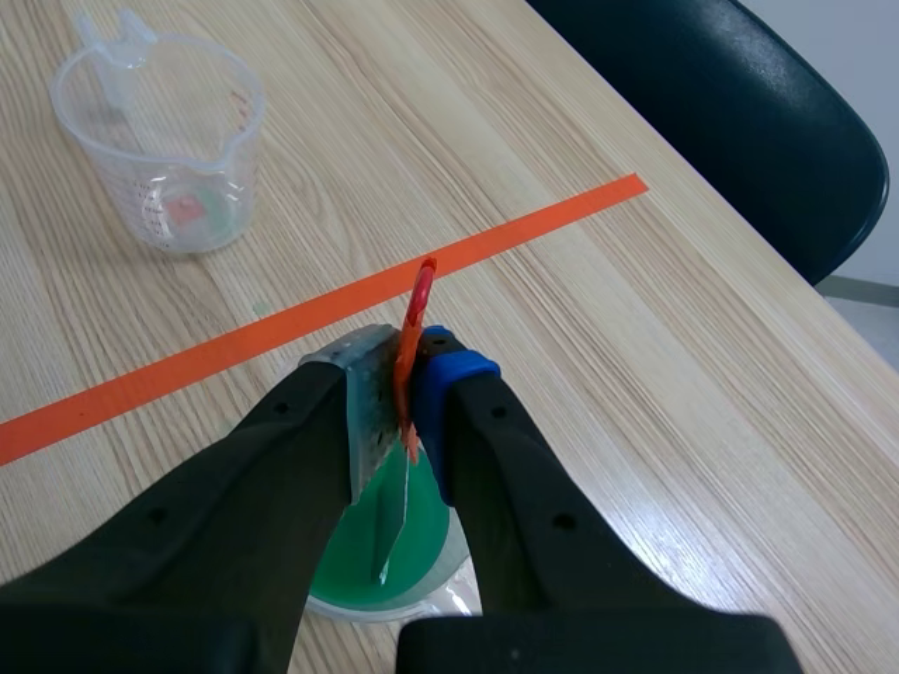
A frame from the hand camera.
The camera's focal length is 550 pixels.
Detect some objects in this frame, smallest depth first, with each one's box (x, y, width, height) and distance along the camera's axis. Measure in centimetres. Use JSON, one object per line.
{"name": "green cup", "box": [308, 451, 161, 171], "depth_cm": 24.9}
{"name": "orange tape strip", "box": [0, 174, 648, 291], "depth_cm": 25.4}
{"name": "clear plastic measuring cup", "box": [51, 10, 213, 243], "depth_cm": 32.8}
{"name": "dark green chair", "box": [528, 0, 360, 284], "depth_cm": 47.5}

